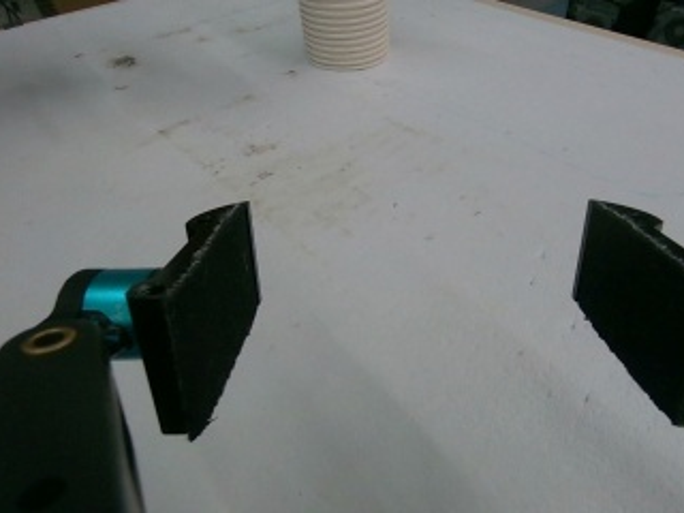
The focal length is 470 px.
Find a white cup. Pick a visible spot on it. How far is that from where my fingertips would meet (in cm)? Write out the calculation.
Where the fingertips would meet: pixel (416, 283), depth ≈ 11.2 cm
White cup: pixel (345, 24), depth ≈ 35.9 cm
Ahead = object depth − fingertip depth = 35.9 − 11.2 = 24.7 cm
Right of the fingertips ≈ -3.6 cm
Down from the fingertips ≈ -18.6 cm
Total distance = √(ahead² + right² + down²) = √(24.7² + (-3.6)² + (-18.6)²) = 31.1 cm
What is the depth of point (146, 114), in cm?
33.9
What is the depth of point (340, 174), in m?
0.278
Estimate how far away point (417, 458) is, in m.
0.159
